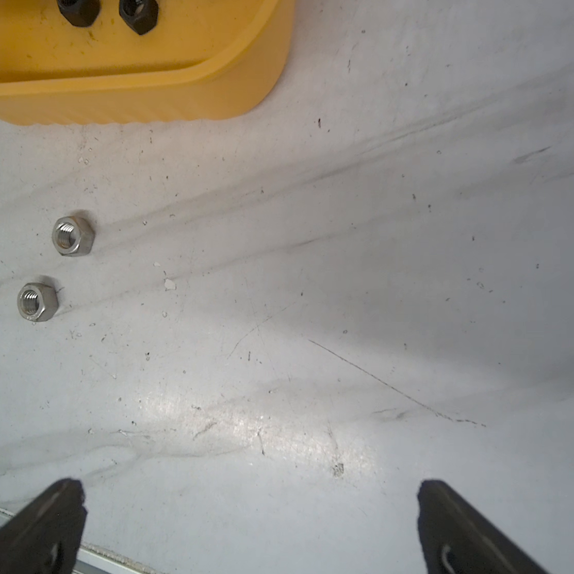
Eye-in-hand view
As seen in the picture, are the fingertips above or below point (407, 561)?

above

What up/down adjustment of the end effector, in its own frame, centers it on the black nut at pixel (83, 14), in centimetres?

14.4 cm up

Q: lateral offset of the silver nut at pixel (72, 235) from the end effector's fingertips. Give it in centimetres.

12.7 cm left

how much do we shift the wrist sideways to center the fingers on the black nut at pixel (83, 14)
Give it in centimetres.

11.2 cm left

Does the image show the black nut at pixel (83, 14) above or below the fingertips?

above

